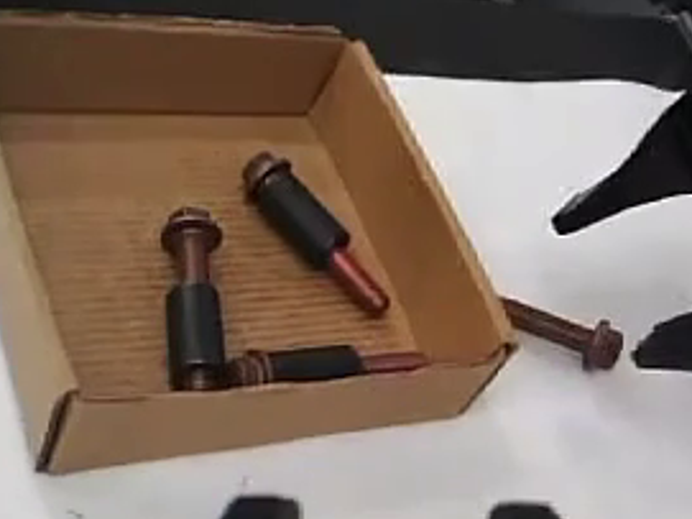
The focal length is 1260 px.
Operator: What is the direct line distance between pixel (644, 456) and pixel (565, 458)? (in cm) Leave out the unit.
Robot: 3
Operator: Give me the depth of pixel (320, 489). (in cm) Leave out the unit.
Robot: 39
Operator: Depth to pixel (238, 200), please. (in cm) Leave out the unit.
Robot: 46
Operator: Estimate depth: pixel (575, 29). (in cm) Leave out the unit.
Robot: 64
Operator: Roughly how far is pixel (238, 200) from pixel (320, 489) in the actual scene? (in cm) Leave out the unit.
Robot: 12
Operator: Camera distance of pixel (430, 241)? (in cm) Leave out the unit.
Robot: 44
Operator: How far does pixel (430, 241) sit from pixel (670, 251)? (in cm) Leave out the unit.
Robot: 15
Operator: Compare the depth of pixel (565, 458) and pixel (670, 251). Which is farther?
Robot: pixel (670, 251)
